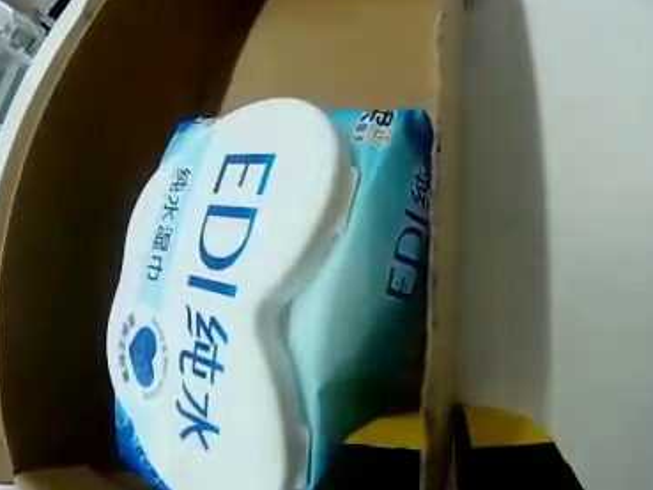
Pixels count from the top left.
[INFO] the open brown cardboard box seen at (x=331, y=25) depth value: 18 cm
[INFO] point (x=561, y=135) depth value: 12 cm
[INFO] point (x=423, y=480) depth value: 7 cm
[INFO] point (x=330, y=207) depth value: 8 cm
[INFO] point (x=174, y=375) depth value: 9 cm
